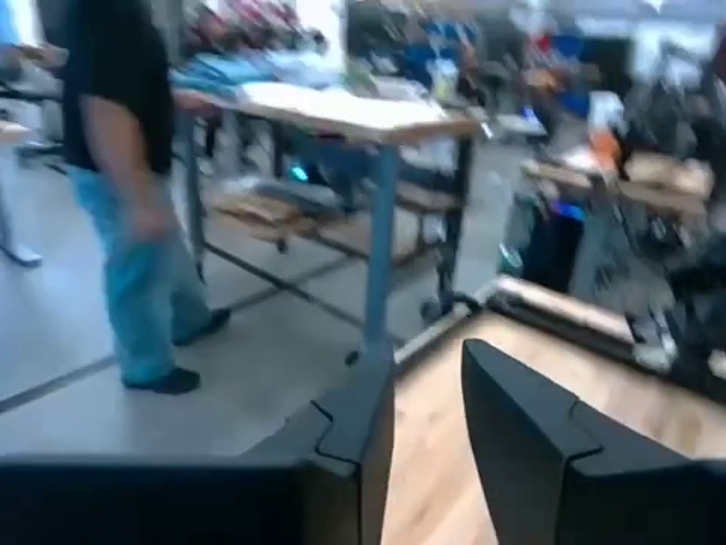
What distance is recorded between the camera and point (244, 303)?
2340mm

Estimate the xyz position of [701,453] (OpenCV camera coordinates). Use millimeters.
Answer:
(457, 244, 633)

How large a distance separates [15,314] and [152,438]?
110.3cm

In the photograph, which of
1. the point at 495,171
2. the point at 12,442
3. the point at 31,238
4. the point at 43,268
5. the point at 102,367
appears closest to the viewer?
the point at 12,442

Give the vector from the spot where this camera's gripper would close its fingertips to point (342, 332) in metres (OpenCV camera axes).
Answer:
(-0.101, 0.243, 2.059)

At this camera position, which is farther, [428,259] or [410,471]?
[428,259]

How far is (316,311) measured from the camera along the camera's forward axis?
2.312 m

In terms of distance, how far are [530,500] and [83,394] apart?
203.1cm

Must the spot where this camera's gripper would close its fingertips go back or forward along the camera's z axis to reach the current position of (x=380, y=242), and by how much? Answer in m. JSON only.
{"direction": "forward", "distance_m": 1.618}

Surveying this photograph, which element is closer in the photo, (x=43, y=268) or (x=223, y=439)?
(x=223, y=439)

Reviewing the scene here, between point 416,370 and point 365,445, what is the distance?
715 millimetres

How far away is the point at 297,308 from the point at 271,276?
13.37 inches

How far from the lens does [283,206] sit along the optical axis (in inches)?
84.49

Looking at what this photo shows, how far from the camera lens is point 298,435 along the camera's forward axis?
0.063m

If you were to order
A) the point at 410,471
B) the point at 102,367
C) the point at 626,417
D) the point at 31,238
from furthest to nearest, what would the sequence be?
1. the point at 31,238
2. the point at 102,367
3. the point at 626,417
4. the point at 410,471

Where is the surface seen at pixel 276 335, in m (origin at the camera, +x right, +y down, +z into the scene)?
(-0.371, 0.270, 2.127)

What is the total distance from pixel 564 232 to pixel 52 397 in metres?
2.328

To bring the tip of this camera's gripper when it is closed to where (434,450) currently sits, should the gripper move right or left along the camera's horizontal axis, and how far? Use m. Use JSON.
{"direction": "right", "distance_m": 0.077}

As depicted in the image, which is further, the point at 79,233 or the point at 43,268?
the point at 79,233

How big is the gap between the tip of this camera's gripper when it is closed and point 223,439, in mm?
1658

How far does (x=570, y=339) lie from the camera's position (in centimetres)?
85.1

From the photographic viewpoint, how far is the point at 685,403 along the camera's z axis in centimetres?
72.0

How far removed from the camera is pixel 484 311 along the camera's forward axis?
0.923m

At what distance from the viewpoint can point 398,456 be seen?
609mm

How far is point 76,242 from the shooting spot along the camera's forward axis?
9.502 ft

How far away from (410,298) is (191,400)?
43.71 inches

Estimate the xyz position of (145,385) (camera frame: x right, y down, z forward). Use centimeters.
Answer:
(-78.0, 40.7, 179.2)
